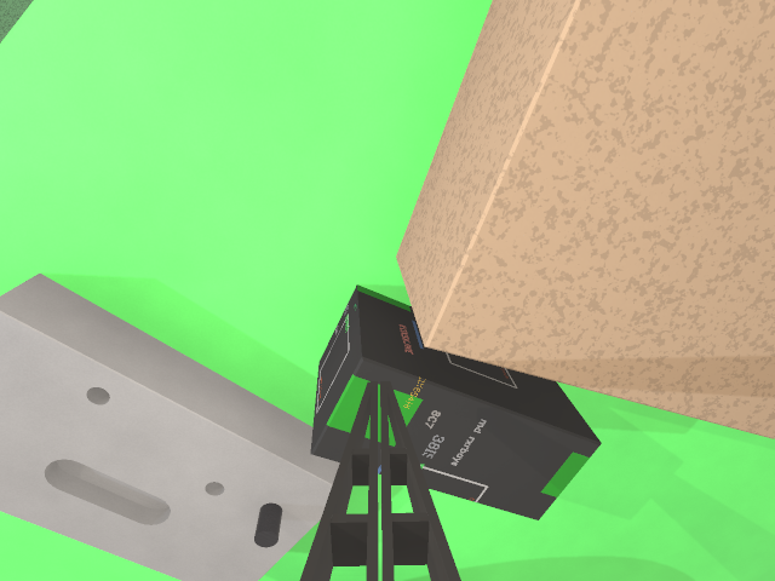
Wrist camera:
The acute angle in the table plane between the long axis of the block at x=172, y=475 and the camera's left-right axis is 40°.
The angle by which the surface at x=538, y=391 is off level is 90°.
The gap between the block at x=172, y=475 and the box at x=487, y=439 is 3.4 cm.
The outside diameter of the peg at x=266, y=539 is 1.1 cm.
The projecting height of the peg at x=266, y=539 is 1.5 cm.
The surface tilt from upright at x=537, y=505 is 90°.
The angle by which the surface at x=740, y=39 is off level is 0°.
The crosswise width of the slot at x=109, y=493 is 1.9 cm.
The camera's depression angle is 66°.
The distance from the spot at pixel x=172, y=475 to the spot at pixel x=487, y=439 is 13.8 cm.
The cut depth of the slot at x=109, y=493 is 0.9 cm.
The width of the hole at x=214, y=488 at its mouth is 0.8 cm.
